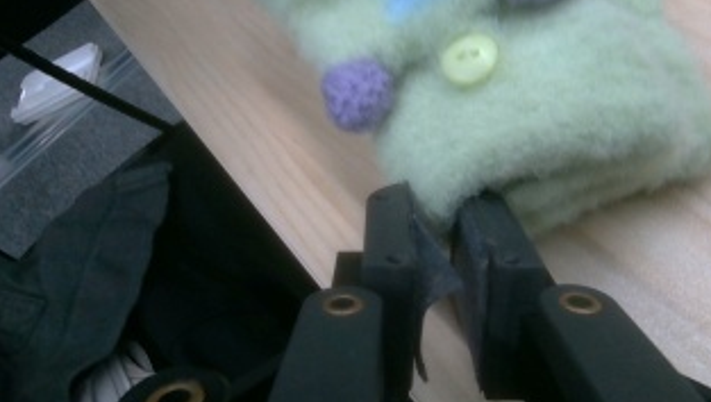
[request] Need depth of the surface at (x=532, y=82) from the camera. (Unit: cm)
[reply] 7.6
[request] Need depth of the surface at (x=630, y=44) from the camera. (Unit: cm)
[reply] 7.3
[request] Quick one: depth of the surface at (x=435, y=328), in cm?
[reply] 10.2
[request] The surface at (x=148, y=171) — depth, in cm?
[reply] 27.1
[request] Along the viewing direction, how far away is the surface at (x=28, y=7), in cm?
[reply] 123.6
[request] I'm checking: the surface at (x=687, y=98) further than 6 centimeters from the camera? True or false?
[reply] True.
